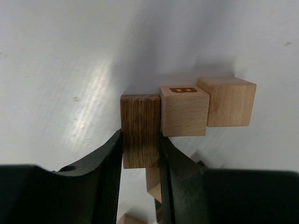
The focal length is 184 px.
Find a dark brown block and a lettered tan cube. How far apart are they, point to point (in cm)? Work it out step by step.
Dark brown block: pixel (140, 117), depth ~ 13.4 cm
Lettered tan cube: pixel (184, 112), depth ~ 12.0 cm
Offset in the image plane ~ 3.0 cm
Depth offset = 13.4 - 12.0 = 1.4 cm
Straight-line distance = sqrt(offset in the image plane**2 + depth offset**2) = sqrt(3.0**2 + 1.4**2) = 3.3 cm
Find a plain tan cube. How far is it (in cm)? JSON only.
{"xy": [229, 103], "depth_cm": 11.9}
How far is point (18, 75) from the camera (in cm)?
13.5
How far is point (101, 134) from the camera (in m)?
0.154
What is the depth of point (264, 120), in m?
0.157
